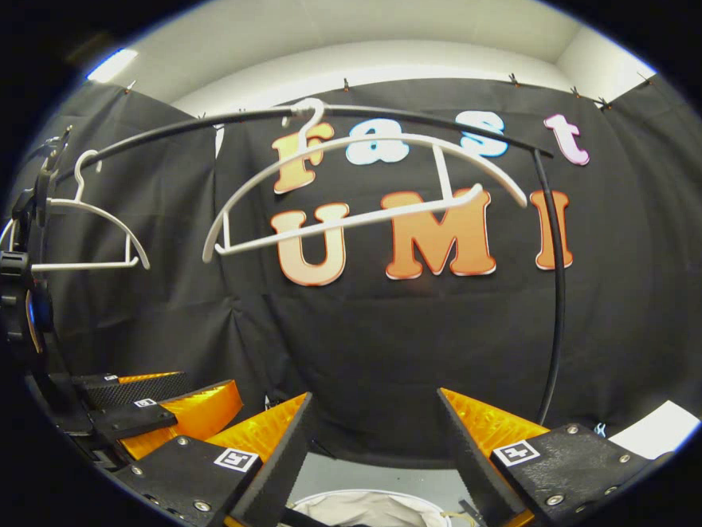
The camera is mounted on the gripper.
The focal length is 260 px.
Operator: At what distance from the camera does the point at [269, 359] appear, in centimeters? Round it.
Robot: Approximately 96 cm.
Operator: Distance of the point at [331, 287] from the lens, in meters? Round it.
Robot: Approximately 0.88 m.
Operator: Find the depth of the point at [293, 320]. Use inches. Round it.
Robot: Approximately 37 in.
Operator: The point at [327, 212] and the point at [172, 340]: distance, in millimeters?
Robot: Approximately 804 mm.
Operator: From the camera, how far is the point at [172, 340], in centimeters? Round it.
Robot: Approximately 74 cm.
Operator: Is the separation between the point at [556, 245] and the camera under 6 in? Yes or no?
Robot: No.
